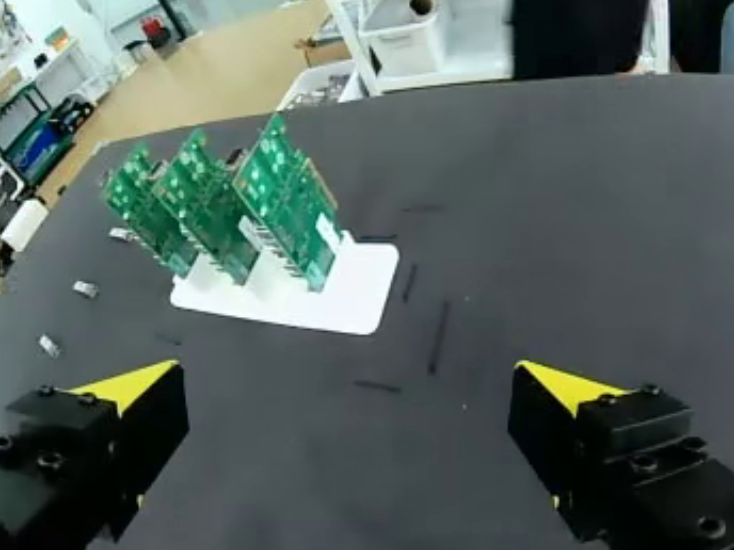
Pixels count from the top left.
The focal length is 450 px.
Guess how far the point at [363, 33] is from the lens.
=> 1.48 meters
Please tell me the depth of the point at [233, 359] as seen from the camera.
=> 0.36 meters
Ranking the point at [152, 384] and the point at [26, 92] by distance from the camera, which comes out farther?
=> the point at [26, 92]
distance from the point at [26, 92] to the point at [363, 33]?
=> 3.55 meters
Next, the distance between the point at [56, 169] and the point at [233, 359].
=> 3.77 meters
